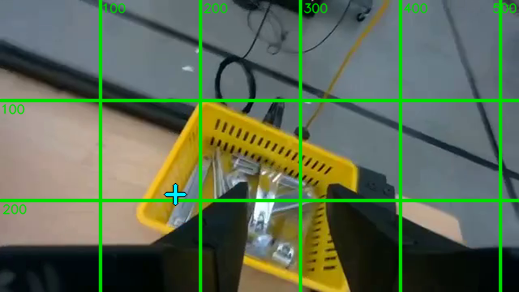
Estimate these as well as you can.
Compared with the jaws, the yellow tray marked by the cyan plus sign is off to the left.
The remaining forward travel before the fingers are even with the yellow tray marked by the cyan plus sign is 8.9 cm.
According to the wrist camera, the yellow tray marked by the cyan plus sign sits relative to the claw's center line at 5.4 cm down.
